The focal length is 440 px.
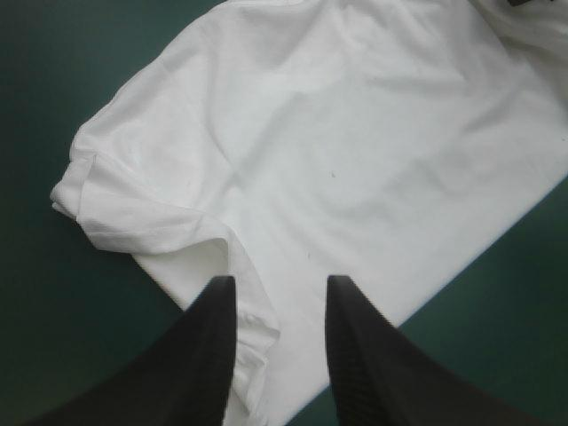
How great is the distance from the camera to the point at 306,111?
0.407 metres

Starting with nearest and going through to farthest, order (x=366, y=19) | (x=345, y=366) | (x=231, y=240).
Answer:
(x=345, y=366) → (x=231, y=240) → (x=366, y=19)

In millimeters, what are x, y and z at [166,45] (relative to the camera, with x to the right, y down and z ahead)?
(-107, -136, 413)

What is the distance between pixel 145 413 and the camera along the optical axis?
0.198ft

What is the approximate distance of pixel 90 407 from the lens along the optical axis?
62 millimetres

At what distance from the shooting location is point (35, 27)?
40.3 centimetres

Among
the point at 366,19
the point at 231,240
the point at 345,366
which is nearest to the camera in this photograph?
the point at 345,366

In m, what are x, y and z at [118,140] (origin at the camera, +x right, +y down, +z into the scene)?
(-0.139, -0.043, 0.378)

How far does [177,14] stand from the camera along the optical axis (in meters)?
0.422

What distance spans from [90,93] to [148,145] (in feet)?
0.235

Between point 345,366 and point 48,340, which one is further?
point 48,340

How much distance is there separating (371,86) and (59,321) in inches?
13.20

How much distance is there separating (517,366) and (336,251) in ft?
0.577

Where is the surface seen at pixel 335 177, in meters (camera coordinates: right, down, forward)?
(0.049, -0.013, 0.390)

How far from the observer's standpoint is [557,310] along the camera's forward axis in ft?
1.257

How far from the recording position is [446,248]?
38.7 centimetres

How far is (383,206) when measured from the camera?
1.276 feet

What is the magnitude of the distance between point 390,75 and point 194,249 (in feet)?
0.817

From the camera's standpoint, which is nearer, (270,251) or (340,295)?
(340,295)

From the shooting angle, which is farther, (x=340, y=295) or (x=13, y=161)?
(x=13, y=161)

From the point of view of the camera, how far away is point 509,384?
0.363 m

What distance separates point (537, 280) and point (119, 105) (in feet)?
1.308
